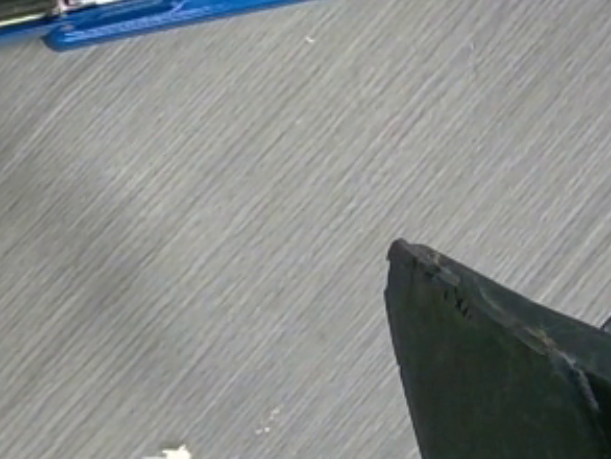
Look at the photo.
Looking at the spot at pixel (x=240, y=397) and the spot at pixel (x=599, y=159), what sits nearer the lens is the spot at pixel (x=240, y=397).
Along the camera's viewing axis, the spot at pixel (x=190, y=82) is 12.0 inches out.
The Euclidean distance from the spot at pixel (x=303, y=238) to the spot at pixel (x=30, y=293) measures 4.2 inches.
